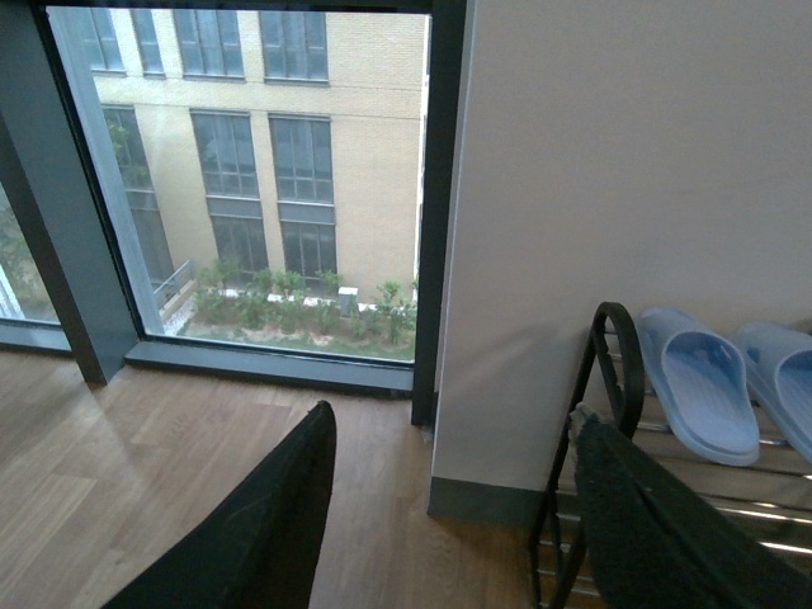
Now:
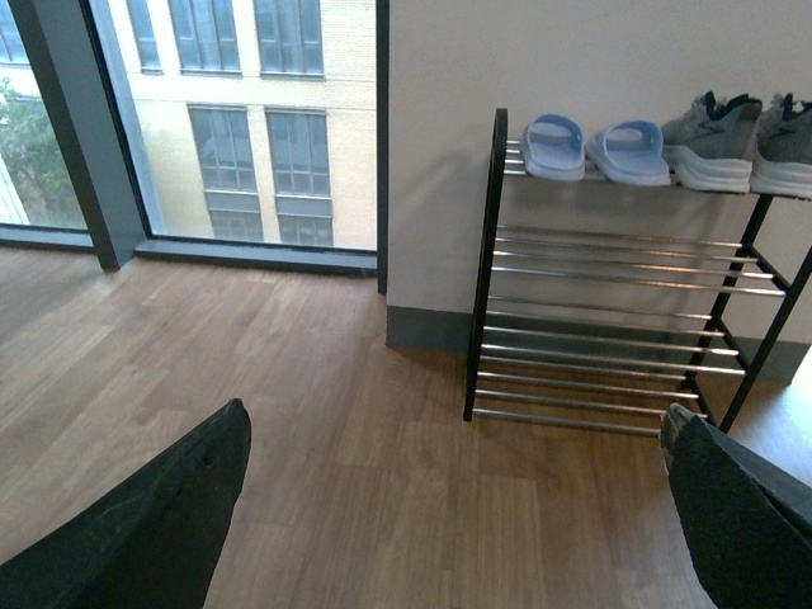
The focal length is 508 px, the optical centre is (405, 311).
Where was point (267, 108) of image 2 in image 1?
[270, 114]
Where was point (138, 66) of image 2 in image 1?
[140, 70]
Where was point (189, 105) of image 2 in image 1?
[192, 110]
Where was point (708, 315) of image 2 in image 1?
hidden
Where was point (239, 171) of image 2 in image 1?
[241, 177]
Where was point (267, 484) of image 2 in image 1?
hidden
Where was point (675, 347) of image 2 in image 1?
hidden
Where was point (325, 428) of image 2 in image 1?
hidden
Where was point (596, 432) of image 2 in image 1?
hidden
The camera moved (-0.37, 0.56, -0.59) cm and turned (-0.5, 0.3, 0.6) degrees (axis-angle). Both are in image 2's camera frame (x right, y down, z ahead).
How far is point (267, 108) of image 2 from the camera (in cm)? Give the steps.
Match in image 1: (270, 114)
Lens distortion: small
With the camera's turn undone = (270, 114) rotated by (0.5, -0.3, -0.6) degrees = (265, 110)
Disparity in x = 265 - 267 = -2 px, too small to triangulate
Estimated depth ≈ 137.2 cm
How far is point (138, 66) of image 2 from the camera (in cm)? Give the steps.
Match in image 1: (140, 70)
Lens distortion: small
With the camera's turn undone = (140, 70) rotated by (0.5, -0.3, -0.6) degrees = (133, 67)
Disparity in x = 133 - 138 = -5 px, too small to triangulate
Estimated depth ≈ 137.2 cm
